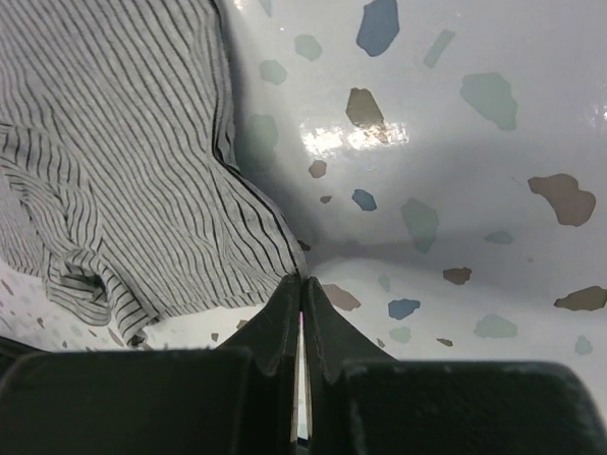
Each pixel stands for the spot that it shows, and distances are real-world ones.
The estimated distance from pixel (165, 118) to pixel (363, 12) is 9.4 cm.
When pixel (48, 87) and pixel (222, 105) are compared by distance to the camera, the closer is pixel (222, 105).
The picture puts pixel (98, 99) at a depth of 18.3 cm.
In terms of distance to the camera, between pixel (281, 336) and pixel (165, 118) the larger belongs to pixel (165, 118).
